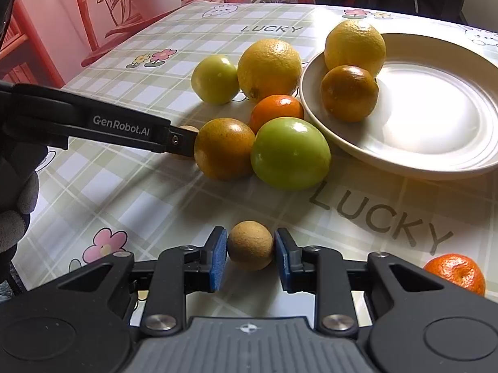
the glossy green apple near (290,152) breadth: 5 centimetres.
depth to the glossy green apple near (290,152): 17 centimetres.
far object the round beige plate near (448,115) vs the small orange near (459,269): The round beige plate.
